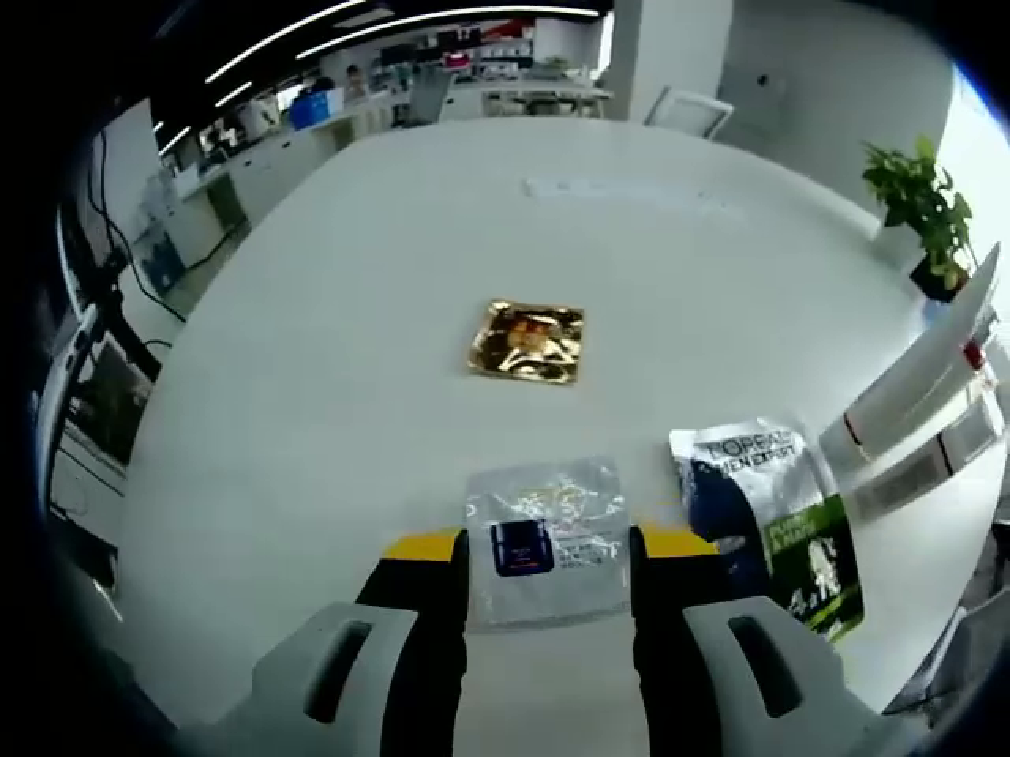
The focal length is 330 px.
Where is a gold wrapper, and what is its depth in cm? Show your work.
Position in the image: (531, 343)
Opposite edges: (476, 336), (579, 347)
Size in pixels = √((579 - 476)² + (347 - 336)²) = 104 px
True size ≈ 6.4 cm
Distance from the camera = focal length · true size / size in pixels = 330 · 6.4 / 104 = 20.3 cm
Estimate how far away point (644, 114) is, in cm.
171.8
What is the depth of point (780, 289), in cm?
25.8
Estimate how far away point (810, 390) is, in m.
0.189
